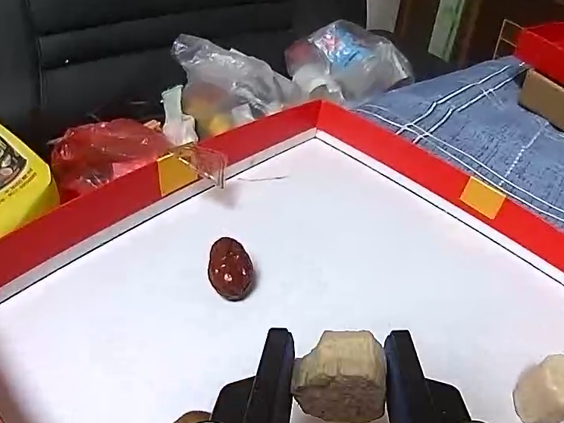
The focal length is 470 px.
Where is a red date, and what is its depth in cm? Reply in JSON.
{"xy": [228, 269], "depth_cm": 19.1}
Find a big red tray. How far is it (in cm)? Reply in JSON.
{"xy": [486, 198], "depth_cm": 26.9}
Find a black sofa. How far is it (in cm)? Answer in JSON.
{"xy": [23, 30], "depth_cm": 71.7}
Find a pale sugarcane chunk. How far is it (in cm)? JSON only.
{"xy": [340, 375], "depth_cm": 10.7}
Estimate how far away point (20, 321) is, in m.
0.158
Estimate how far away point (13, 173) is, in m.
0.539
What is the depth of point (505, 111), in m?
0.445
